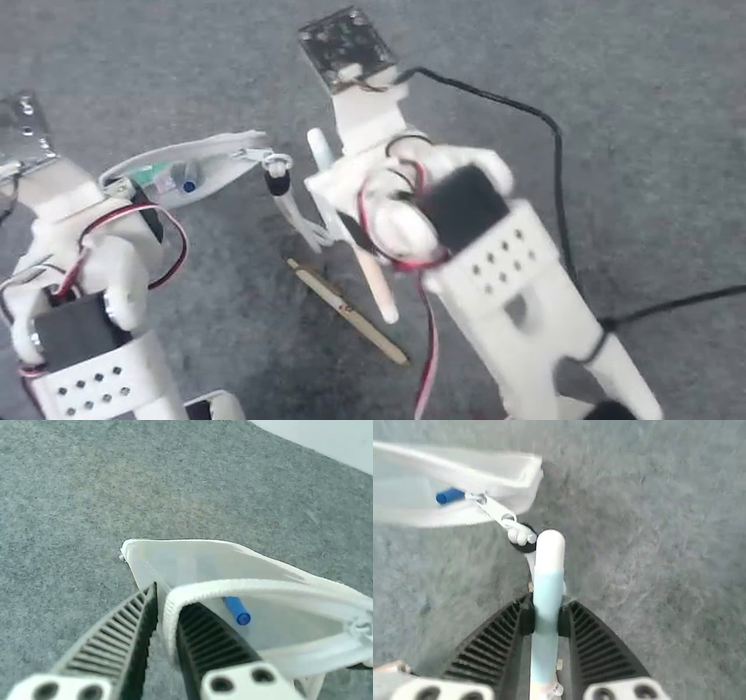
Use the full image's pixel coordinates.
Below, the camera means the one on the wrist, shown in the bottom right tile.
the pale pen at (x=547, y=566) camera distance ... 124 mm.
closer to viewer the point at (x=639, y=631) vs the point at (x=508, y=625) ... The point at (x=508, y=625).
viewer distance to the point at (x=447, y=647) ... 296 mm.
the point at (x=689, y=616) z-depth ... 283 mm.
the point at (x=460, y=671) or the point at (x=725, y=505) farther away ... The point at (x=725, y=505).
the point at (x=488, y=571) depth ... 315 mm.
